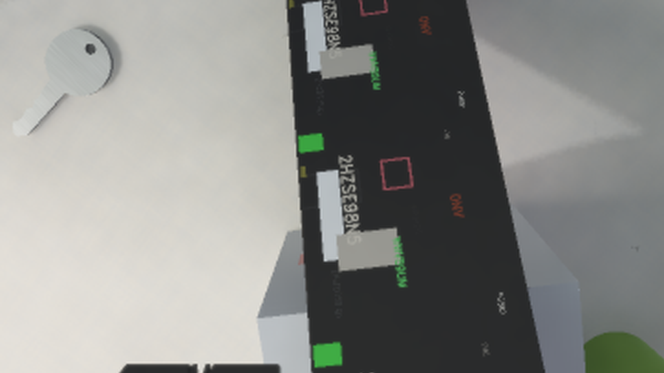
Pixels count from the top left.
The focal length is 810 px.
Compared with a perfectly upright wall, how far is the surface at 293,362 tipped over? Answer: 90 degrees
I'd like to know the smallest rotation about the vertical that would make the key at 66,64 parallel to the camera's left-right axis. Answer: 36 degrees
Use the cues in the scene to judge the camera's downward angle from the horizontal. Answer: 79 degrees
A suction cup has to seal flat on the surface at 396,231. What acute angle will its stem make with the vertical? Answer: 41 degrees
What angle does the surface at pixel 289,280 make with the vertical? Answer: 0 degrees
